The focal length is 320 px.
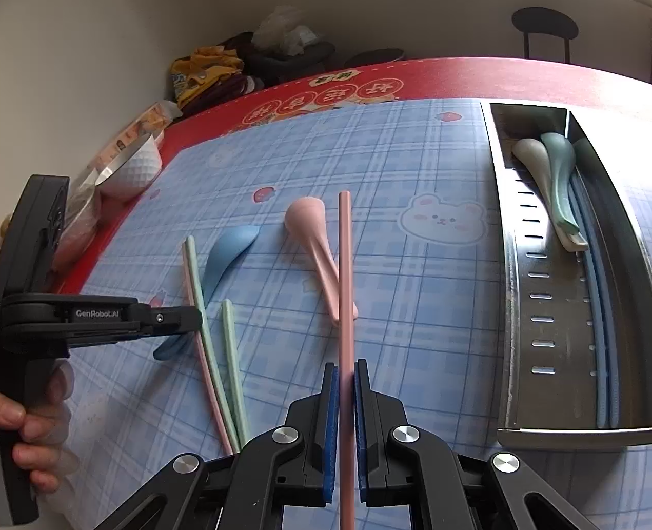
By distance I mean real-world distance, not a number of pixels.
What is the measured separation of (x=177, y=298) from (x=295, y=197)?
14.9 cm

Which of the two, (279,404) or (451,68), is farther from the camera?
(451,68)

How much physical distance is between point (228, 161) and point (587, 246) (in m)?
0.431

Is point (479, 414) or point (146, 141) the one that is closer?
point (479, 414)

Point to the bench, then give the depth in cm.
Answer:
[427,317], 18.0 cm

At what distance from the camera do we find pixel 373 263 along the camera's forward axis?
0.720 feet

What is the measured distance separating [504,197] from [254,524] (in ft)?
0.630

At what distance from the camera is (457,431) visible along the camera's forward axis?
13.4 cm

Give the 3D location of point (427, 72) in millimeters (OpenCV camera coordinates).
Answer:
(155, -313, 421)

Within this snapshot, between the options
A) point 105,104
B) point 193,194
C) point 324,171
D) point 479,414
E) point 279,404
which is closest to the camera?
point 479,414

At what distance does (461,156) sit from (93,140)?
97.9 centimetres

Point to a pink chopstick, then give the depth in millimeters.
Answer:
[346,286], 141 millimeters

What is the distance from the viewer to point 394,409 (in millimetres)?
87

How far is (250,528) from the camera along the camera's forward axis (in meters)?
0.041

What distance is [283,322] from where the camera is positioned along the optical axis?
21.5 cm

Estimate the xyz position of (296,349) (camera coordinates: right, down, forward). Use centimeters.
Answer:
(-1.9, 5.4, 19.8)

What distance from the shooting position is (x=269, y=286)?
0.794ft

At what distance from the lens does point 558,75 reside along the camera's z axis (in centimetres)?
32.7

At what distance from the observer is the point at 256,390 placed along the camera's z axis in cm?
18.9

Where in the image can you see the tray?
(519,276)
